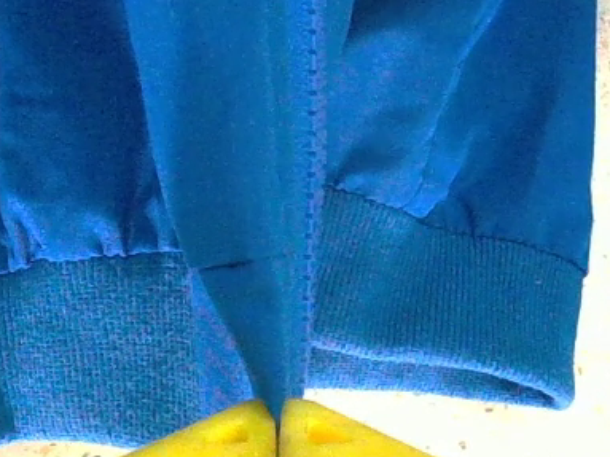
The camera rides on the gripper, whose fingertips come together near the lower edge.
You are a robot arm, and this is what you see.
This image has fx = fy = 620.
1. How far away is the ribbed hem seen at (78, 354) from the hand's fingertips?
About 7 centimetres straight-line.
